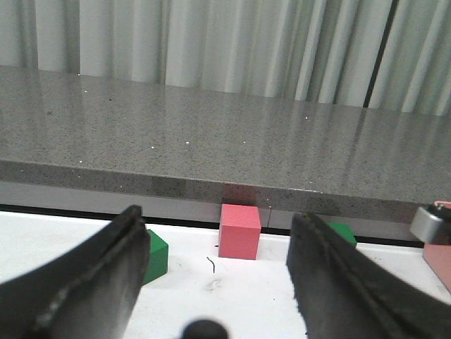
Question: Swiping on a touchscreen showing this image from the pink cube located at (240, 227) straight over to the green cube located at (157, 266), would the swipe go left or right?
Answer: Left.

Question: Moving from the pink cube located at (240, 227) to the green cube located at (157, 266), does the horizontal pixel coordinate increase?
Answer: No.

